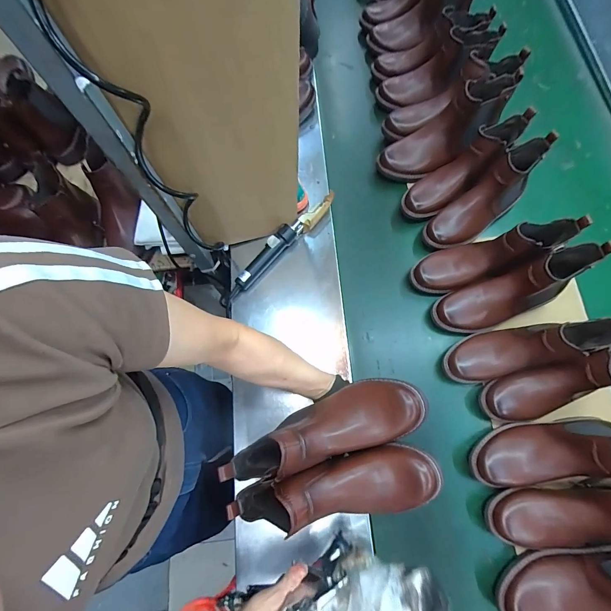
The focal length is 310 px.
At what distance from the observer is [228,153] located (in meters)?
0.488

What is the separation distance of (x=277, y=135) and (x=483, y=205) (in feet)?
1.502

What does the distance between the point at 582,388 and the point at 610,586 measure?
0.284 m

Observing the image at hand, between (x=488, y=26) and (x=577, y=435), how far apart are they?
90.0 cm

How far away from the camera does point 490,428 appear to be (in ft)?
1.949

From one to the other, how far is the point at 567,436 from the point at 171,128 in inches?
29.98

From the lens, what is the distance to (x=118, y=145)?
38.7cm

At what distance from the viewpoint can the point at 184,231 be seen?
56.6cm

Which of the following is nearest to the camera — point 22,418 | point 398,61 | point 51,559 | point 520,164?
point 22,418

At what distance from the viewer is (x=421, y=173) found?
764mm

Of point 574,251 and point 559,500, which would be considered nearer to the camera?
point 559,500

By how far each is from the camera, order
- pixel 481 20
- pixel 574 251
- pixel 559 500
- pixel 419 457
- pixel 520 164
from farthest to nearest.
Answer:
pixel 481 20 → pixel 520 164 → pixel 574 251 → pixel 559 500 → pixel 419 457

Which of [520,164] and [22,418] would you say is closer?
[22,418]

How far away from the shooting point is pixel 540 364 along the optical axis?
21.26 inches

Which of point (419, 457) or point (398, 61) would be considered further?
point (398, 61)

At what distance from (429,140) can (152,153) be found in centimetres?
59.7

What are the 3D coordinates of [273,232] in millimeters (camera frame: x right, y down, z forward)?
(-69, -158, 691)

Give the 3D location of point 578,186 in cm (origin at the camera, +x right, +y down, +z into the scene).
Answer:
(66.9, -29.0, 75.1)

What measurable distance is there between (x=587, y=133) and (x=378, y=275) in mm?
700

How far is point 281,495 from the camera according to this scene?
375mm

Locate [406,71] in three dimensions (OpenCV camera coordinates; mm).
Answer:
(266, -612, 832)

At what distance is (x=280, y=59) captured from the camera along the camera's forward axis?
1.212 feet

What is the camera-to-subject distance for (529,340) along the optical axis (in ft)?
1.788
